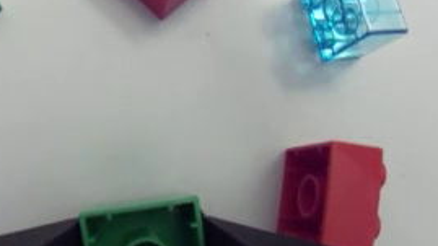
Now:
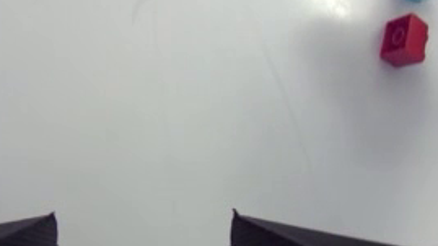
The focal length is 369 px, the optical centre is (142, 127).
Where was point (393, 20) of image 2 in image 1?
[296, 148]
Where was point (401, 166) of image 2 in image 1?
out of view
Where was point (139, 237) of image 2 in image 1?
out of view
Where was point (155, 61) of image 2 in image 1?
out of view
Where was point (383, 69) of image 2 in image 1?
out of view
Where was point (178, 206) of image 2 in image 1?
out of view
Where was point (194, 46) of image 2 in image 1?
out of view
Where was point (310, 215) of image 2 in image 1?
out of view
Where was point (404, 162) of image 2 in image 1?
out of view
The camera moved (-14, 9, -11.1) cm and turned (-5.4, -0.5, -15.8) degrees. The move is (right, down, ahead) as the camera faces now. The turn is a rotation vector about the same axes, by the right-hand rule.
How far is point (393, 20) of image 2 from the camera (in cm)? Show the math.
Same point in image 1: (296, 148)
Lens distortion: too large to triangulate
Depth by eye ~ 22.3 cm
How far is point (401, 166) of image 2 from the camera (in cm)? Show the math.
Same point in image 1: out of view, so can't triangulate
Depth by eye ~ 23.2 cm
